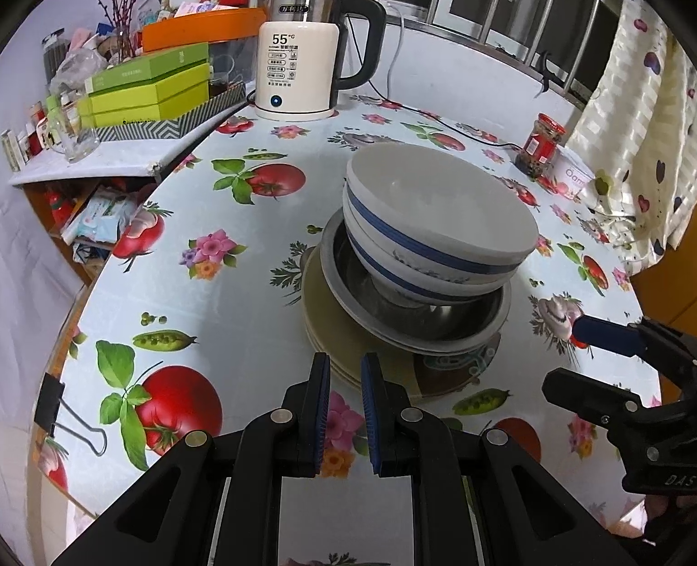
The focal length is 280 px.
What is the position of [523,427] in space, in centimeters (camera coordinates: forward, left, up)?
(17.2, -14.3, -11.6)

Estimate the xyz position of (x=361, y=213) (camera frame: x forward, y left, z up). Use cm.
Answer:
(12.0, -0.6, 3.0)

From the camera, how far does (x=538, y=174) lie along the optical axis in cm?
45.1

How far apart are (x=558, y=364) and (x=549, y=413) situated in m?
0.06

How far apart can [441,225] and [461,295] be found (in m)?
0.05

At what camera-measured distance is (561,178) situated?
17.30 inches

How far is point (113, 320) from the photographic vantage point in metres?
0.17

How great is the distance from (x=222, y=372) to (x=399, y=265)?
0.14 m

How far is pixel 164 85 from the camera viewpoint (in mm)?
282

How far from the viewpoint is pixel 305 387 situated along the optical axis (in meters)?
0.10

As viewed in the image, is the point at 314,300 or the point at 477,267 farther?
the point at 314,300

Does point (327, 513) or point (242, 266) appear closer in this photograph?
point (327, 513)

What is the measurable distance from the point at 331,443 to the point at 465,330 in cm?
11.1

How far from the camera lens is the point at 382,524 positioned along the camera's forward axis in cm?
12.5

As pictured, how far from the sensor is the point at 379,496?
13.6 cm

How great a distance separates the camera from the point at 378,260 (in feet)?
0.42
